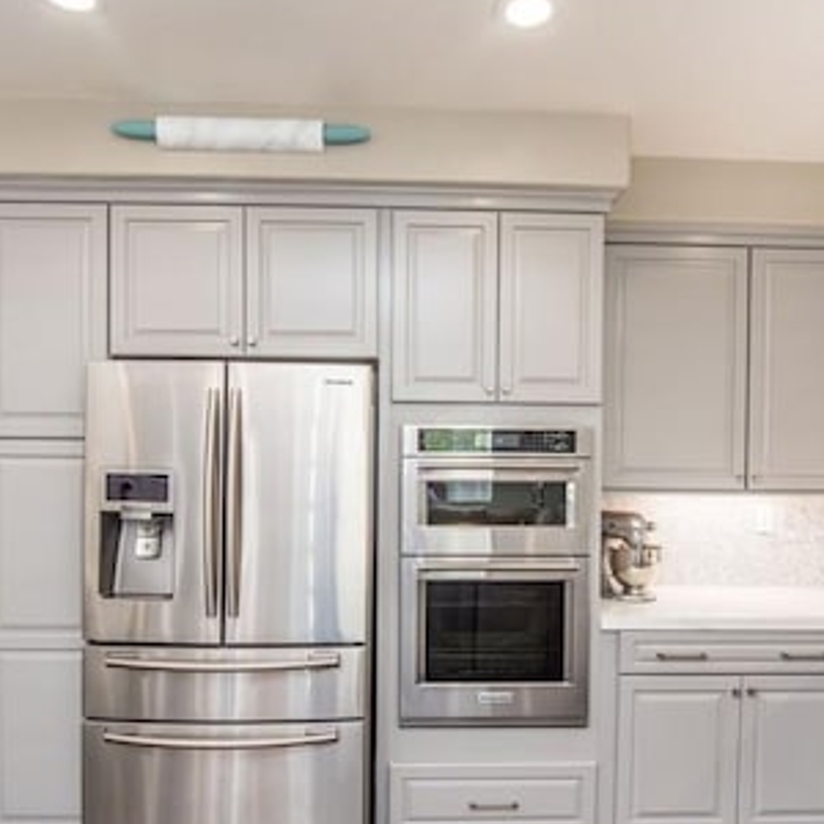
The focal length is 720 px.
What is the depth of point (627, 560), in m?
2.923
